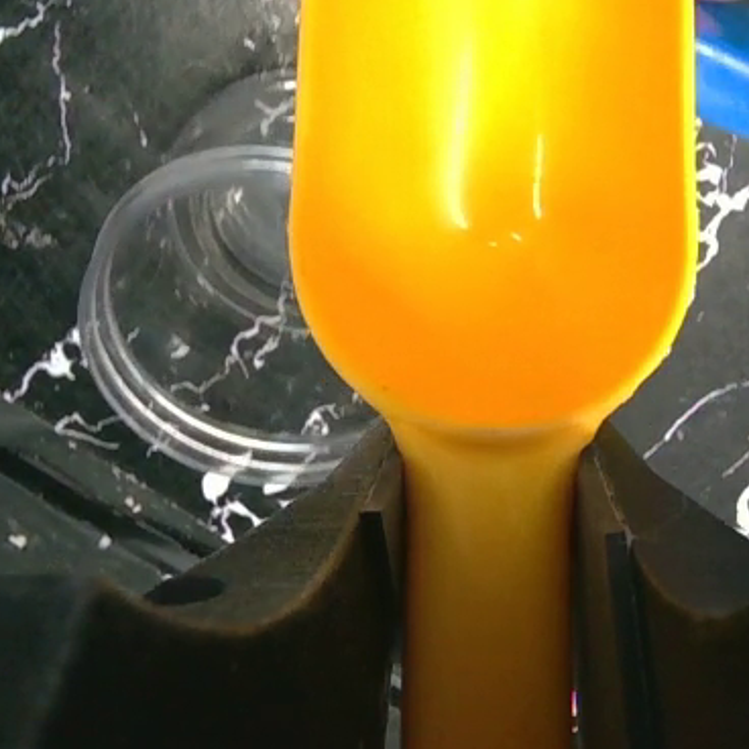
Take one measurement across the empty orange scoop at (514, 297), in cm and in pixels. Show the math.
True size ≈ 5.5 cm
Edge pixels: (298, 297), (690, 297)
Size in the image = 690 − 298 = 392 px
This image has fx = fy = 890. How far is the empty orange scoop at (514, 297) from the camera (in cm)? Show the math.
Depth = focal length × true size ÷ size in the image = 890 × 5.5 ÷ 392 = 12.5 cm
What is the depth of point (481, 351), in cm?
12.4
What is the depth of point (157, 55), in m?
0.221
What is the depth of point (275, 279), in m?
0.255
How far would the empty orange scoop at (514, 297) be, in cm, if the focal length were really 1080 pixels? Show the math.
Depth = focal length × true size ÷ size in the image = 1080 × 5.5 ÷ 392 = 15.2 cm
